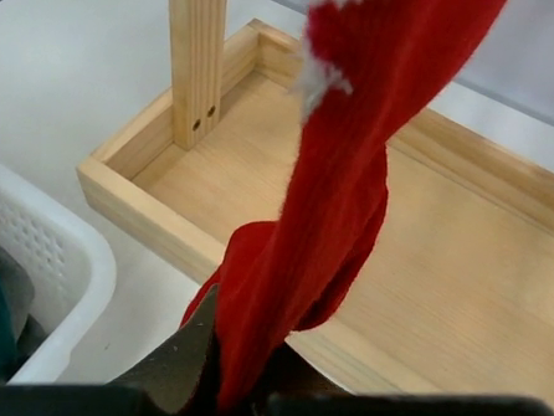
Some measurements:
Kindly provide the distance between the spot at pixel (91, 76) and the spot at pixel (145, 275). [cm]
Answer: 23.0cm
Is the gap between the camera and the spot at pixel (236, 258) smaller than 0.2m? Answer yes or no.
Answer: yes
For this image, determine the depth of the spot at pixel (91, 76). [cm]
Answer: 47.7cm
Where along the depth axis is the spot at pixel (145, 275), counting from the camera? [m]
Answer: 0.367m
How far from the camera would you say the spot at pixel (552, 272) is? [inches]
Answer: 16.4in
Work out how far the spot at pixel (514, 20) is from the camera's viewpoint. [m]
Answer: 0.505m
